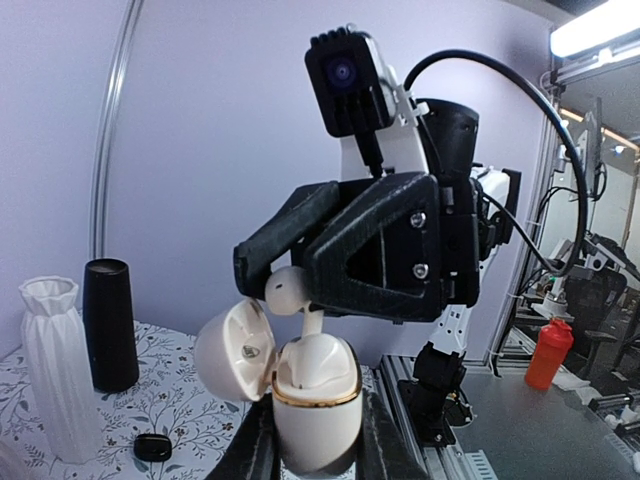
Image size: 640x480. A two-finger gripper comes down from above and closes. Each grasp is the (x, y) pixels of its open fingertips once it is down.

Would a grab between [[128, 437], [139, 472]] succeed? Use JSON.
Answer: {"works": false, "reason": "slips"}

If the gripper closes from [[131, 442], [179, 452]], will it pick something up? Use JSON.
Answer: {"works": true}

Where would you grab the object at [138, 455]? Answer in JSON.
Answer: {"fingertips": [[129, 450], [177, 452]]}

